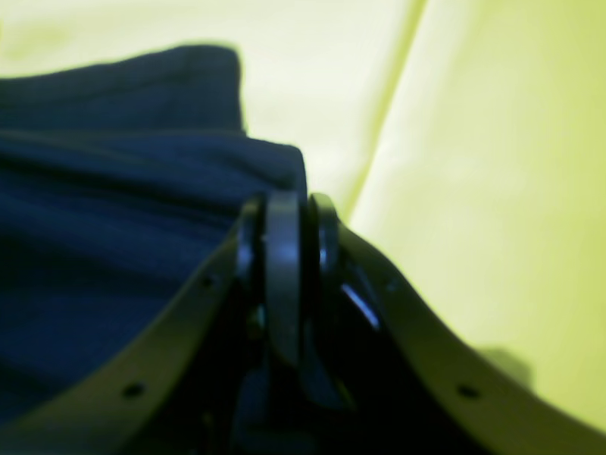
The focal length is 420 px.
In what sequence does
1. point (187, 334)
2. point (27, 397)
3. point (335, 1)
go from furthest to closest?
point (335, 1) → point (27, 397) → point (187, 334)

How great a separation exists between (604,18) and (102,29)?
0.298 metres

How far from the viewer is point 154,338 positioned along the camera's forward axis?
0.068 m

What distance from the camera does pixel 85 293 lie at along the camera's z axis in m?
0.187

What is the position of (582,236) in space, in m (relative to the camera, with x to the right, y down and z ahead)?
(0.146, 0.005, 0.218)

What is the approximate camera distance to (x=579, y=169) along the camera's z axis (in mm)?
226

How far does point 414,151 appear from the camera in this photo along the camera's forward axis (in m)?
0.232

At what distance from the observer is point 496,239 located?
0.220m

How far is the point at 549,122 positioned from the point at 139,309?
235 millimetres

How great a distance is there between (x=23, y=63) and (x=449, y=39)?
10.13 inches

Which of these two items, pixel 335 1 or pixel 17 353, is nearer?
pixel 17 353

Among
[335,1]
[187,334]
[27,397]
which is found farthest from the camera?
[335,1]

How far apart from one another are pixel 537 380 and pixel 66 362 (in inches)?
8.75

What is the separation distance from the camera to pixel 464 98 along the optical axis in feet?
0.779

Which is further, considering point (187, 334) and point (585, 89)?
point (585, 89)

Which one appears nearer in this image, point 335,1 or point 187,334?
point 187,334

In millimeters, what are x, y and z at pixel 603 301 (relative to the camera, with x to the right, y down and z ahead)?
(152, 38, 211)

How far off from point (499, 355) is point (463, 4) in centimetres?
20.1

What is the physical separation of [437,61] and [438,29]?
0.83 inches

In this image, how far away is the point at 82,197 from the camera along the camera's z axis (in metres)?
0.193

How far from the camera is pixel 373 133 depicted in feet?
0.771

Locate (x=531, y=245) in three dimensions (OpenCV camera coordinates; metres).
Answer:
(0.119, 0.009, 0.219)

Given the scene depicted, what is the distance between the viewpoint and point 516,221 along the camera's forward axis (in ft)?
0.727
